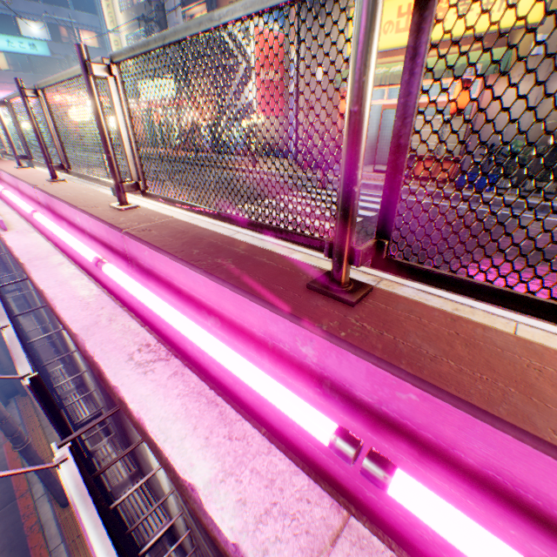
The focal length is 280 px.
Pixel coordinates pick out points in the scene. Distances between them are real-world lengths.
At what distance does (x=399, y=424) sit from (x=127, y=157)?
317 cm

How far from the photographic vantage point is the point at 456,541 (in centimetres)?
74

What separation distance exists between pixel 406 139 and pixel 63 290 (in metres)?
3.38

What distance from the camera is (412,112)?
1.05 m

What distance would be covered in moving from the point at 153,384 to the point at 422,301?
9.12 ft

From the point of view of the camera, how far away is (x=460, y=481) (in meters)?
0.92

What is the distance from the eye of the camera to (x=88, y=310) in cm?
260

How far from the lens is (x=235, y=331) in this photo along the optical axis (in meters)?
1.57

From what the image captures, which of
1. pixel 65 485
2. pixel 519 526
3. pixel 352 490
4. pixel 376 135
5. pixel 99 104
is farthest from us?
pixel 376 135

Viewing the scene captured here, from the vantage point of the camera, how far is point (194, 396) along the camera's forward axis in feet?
5.77

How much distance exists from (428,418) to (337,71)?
141cm

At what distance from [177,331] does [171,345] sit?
0.31 m

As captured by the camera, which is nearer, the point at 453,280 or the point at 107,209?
the point at 453,280

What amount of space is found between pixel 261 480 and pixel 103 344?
1.62m

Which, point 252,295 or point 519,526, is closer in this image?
point 519,526

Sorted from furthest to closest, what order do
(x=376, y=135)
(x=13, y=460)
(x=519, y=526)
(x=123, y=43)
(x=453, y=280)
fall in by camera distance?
(x=123, y=43) → (x=376, y=135) → (x=13, y=460) → (x=453, y=280) → (x=519, y=526)

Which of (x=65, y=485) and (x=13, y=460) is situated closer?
(x=65, y=485)

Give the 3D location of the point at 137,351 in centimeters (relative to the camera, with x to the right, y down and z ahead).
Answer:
(-107, 55, 212)

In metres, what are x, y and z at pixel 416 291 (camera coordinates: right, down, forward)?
(1.63, 0.16, 3.29)

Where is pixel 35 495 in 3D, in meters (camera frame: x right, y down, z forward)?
(-5.89, 5.26, 6.74)

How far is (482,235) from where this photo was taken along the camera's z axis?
5.54 meters

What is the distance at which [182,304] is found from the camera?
6.34 ft

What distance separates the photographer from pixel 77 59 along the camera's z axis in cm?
2406
